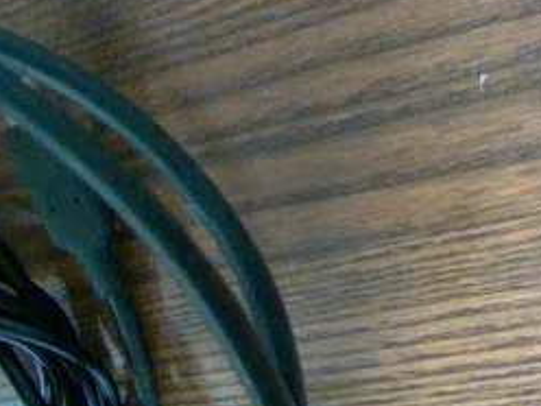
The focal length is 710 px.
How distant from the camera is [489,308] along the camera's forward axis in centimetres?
11.1

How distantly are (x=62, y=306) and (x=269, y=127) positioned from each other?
5.8cm

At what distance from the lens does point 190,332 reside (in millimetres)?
135

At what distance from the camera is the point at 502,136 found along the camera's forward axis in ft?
0.35

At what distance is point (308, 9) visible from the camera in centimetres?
11.6

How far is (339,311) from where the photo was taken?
122 millimetres

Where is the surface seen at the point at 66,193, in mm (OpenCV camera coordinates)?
(-38, -2, 134)

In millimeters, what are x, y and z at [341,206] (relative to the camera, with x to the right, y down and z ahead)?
(12, 1, 119)

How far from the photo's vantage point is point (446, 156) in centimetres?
11.1

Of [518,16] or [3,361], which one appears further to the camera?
[3,361]

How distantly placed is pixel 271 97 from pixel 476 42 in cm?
3.4

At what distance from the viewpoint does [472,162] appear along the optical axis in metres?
0.11

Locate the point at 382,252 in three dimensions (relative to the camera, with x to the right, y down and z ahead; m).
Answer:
(0.019, 0.008, 0.117)

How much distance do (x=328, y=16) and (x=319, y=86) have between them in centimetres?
1.1

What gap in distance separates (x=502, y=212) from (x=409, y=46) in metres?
0.03

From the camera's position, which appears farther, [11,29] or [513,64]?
[11,29]

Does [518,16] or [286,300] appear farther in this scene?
[286,300]

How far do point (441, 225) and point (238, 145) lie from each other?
0.04 m

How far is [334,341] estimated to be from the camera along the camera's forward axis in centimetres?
12.3

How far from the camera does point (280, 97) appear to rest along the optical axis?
0.12m
